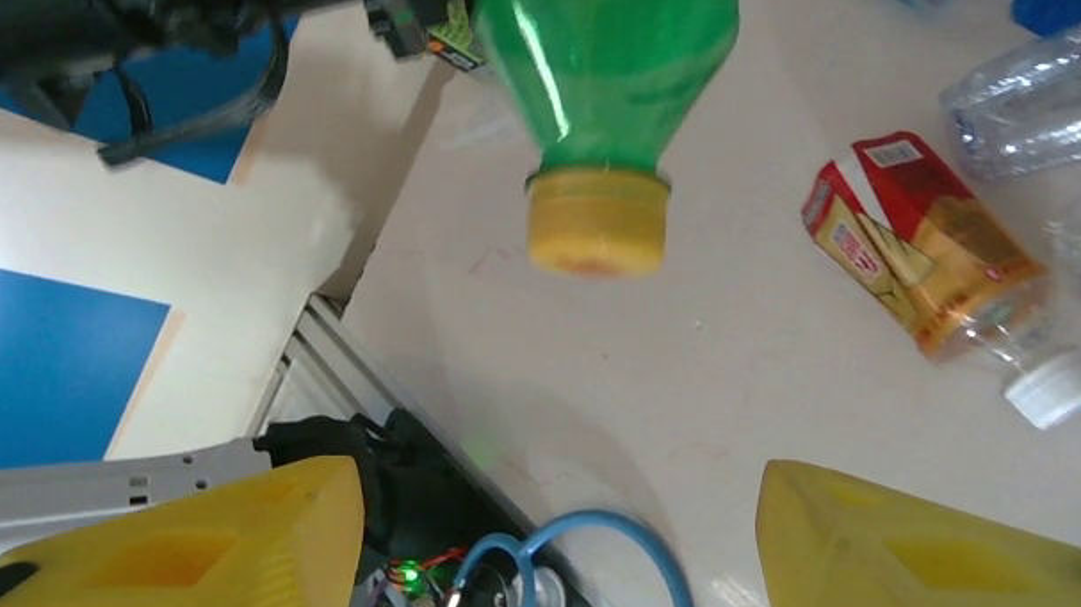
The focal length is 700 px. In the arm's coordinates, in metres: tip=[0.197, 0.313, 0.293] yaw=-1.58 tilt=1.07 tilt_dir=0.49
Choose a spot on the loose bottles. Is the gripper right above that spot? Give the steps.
Loose bottles: pixel (919, 242)
Spot straight below the gripper: (999, 529)
Offset right in the picture ≈ 0.005 m, after correcting for the viewing angle (in raw pixels, the point is left of the landing spot)
Offset up in the picture ≈ 0.108 m
Picture right, in the arm's axes = (cos(yaw), sin(yaw)) = (cos(-1.58), sin(-1.58)) = (-0.009, -1.000)
Picture up, in the arm's axes = (-sin(yaw), cos(yaw)) = (1.000, -0.009)
Move = offset right · picture right + offset up · picture up = 0.005 · (-0.009, -1.000) + 0.108 · (1.000, -0.009) = (0.108, -0.006) m
New position = tip + move = (0.197, 0.313) + (0.108, -0.006) = (0.305, 0.307) m
Length of the move = √(0.108² + (-0.006)²) = 0.108 m
Lined up (within 0.02 m)? 0.108 ≥ 0.02, so no
